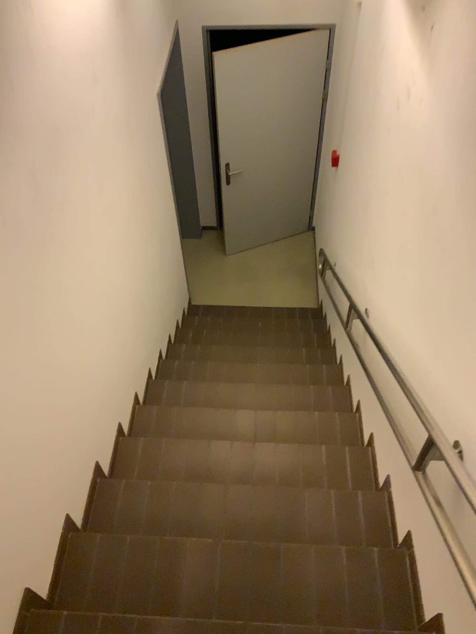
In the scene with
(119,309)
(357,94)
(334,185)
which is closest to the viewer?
(119,309)

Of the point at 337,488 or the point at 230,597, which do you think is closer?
the point at 230,597

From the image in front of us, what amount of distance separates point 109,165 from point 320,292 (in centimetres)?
274

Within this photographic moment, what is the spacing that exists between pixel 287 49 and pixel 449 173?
2924 mm

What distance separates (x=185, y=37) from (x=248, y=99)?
0.63 m

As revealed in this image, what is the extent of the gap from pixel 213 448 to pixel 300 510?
1.86 feet

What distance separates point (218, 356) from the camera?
11.8 ft

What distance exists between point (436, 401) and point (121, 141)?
1.81 meters

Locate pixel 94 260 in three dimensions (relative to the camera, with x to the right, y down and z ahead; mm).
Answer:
(-567, -200, 2088)

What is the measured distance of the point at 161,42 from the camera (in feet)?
11.3

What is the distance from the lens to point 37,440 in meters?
1.58

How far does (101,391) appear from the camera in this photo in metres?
2.22

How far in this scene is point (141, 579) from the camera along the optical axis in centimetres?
173

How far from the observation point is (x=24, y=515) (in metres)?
1.49

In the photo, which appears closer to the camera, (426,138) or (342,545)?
(426,138)

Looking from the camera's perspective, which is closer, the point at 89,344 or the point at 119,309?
the point at 89,344

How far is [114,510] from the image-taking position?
2051 mm

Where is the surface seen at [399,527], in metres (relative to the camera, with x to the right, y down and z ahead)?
(0.57, 0.77, 1.86)

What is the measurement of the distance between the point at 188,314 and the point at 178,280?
14.6 inches

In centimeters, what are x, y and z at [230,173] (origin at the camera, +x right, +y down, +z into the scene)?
(-6, -119, 455)

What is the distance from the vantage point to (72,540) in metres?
1.83

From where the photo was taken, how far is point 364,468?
7.81 ft

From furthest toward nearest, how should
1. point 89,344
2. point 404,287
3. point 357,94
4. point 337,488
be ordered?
1. point 357,94
2. point 337,488
3. point 89,344
4. point 404,287
